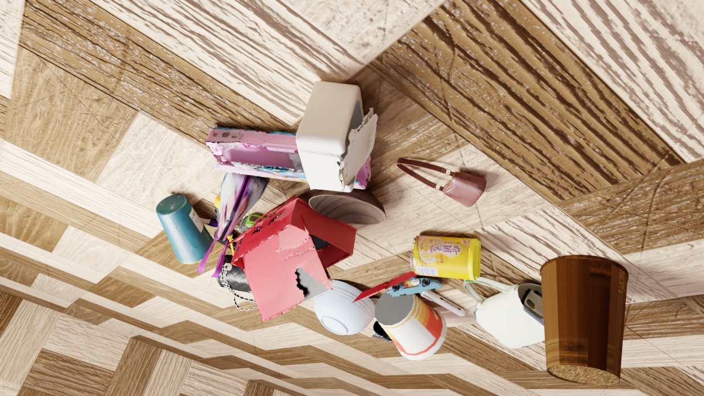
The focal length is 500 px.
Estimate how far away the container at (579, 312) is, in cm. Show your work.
Endpoints: (585, 255), (586, 384)
Real size: about 20.3 cm
Size in the image = sqrt((586 - 585)^2 + (384 - 255)^2) = 129 px
Distance from the camera = focal length * real size / size in the image = 500 * 20.3 / 129 = 78.7 cm
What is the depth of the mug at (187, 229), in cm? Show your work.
Endpoints: (170, 195), (200, 260)
Real size: about 13.6 cm
Size in the image = sqrt((200 - 170)^2 + (260 - 195)^2) = 72 px
Distance from the camera = focal length * real size / size in the image = 500 * 13.6 / 72 = 94.4 cm
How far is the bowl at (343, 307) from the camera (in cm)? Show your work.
Endpoints: (325, 291), (363, 330)
Real size: about 12.3 cm
Size in the image = sqrt((363 - 325)^2 + (330 - 291)^2) = 54 px
Distance from the camera = focal length * real size / size in the image = 500 * 12.3 / 54 = 113.9 cm
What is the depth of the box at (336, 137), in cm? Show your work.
Endpoints: (336, 82), (336, 191)
Real size: about 12.7 cm
Size in the image = 191 - 82 = 109 px
Distance from the camera = focal length * real size / size in the image = 500 * 12.7 / 109 = 58.3 cm
